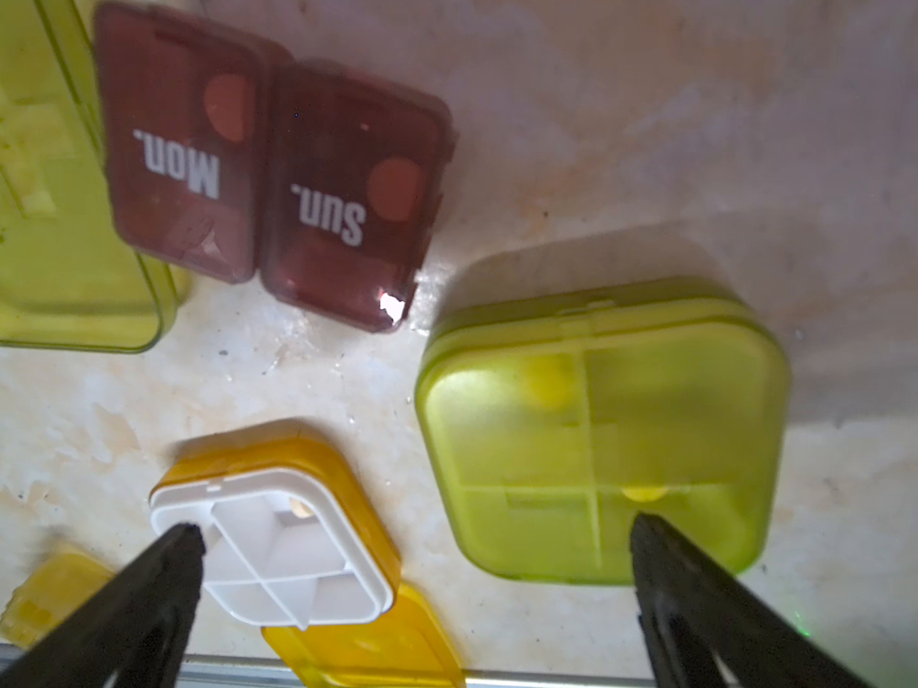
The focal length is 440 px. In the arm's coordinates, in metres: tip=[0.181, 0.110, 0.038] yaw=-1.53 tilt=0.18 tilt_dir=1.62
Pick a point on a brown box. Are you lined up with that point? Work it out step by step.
Brown box: pixel (392, 308)
Going straight down, the gripper lands at: (425, 489)
Gap right in the picture ≈ -0.006 m
Gap up in the picture ≈ 0.051 m
Picture right, in the arm's axes = (cos(yaw), sin(yaw)) = (cos(-1.53), sin(-1.53)) = (0.041, -0.999)
Picture up, in the arm's axes = (-sin(yaw), cos(yaw)) = (0.999, 0.041)
Move = gap right * picture right + gap up * picture up = -0.006 * (0.041, -0.999) + 0.051 * (0.999, 0.041) = (0.051, 0.008) m
Goal = tip + move = (0.181, 0.110) + (0.051, 0.008) = (0.232, 0.118) m
Distance to move = sqrt(0.051^2 + 0.008^2) = 0.052 m
Lined up (within 0.02 m)? 0.052 >= 0.02, so no
